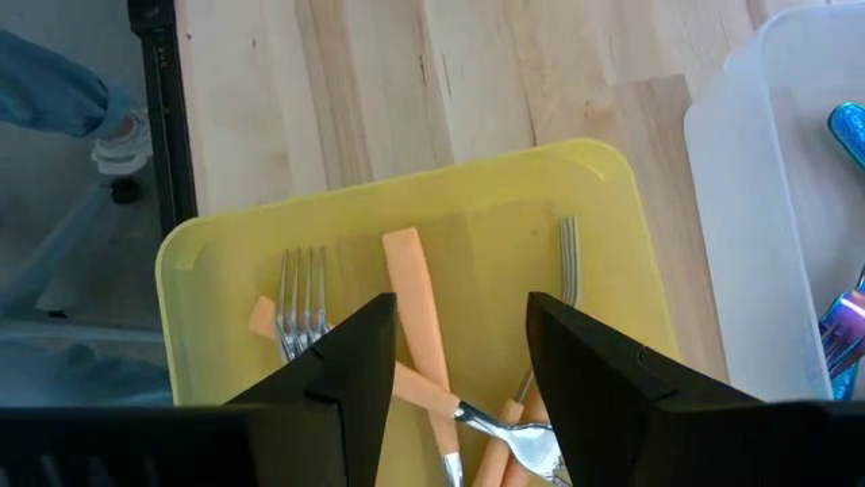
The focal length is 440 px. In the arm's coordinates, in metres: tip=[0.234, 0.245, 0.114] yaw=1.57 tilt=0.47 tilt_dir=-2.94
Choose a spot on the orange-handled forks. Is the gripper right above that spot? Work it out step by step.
Orange-handled forks: at (414, 311)
Where the gripper would land: (474, 300)
Offset right in the picture ≈ -0.029 m
Offset up in the picture ≈ -0.006 m
Picture right, in the arm's axes = (cos(yaw), sin(yaw)) = (cos(1.57), sin(1.57)) = (0.001, 1.000)
Picture up, in the arm's axes = (-sin(yaw), cos(yaw)) = (-1.000, 0.001)
Move = offset right × picture right + offset up × picture up = -0.029 × (0.001, 1.000) + (-0.006) × (-1.000, 0.001) = (0.006, -0.029) m
Goal = tip + move = (0.234, 0.245) + (0.006, -0.029) = (0.240, 0.216) m
Length of the move = √(0.006² + (-0.029)²) = 0.030 m
Lined up (within 0.02 m)? 0.030 ≥ 0.02, so no
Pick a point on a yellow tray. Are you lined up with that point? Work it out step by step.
Yellow tray: at (615, 232)
Where the gripper would land: (474, 300)
Offset right in the picture ≈ 0.062 m
Offset up in the picture ≈ 0.031 m
Picture right, in the arm's axes = (cos(yaw), sin(yaw)) = (cos(1.57), sin(1.57)) = (0.001, 1.000)
Picture up, in the arm's axes = (-sin(yaw), cos(yaw)) = (-1.000, 0.001)
Move = offset right × picture right + offset up × picture up = 0.062 × (0.001, 1.000) + 0.031 × (-1.000, 0.001) = (-0.031, 0.062) m
Goal = tip + move = (0.234, 0.245) + (-0.031, 0.062) = (0.203, 0.307) m
Length of the move = √((-0.031)² + 0.062²) = 0.069 m
Lined up (within 0.02 m)? 0.069 ≥ 0.02, so no
